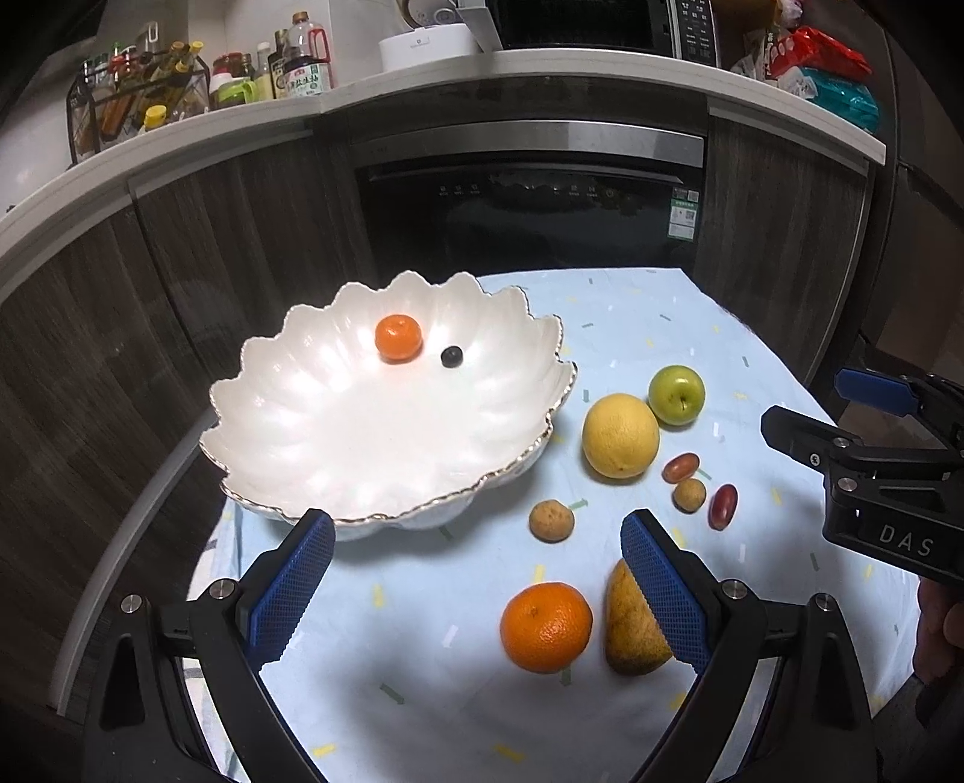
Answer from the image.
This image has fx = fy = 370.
<question>If I put my fingers on the right side of the tiny dark round fruit near (453, 355), from the camera's view, are they between the tiny dark round fruit near (453, 355) and the green apple?
Options: no | yes</question>
<answer>yes</answer>
<question>After rotating the image 360 degrees, is the green apple on the right or left of the tiny dark round fruit near (453, 355)?
Options: right | left</question>
<answer>right</answer>
